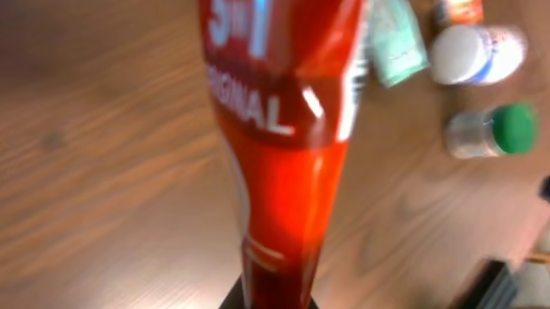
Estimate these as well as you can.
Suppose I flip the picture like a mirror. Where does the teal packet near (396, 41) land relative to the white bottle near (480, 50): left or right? right
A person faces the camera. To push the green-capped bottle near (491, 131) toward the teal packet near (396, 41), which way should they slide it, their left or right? right
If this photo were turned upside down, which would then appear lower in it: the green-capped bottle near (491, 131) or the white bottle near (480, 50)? the white bottle
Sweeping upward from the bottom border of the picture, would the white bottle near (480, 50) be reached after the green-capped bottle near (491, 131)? yes
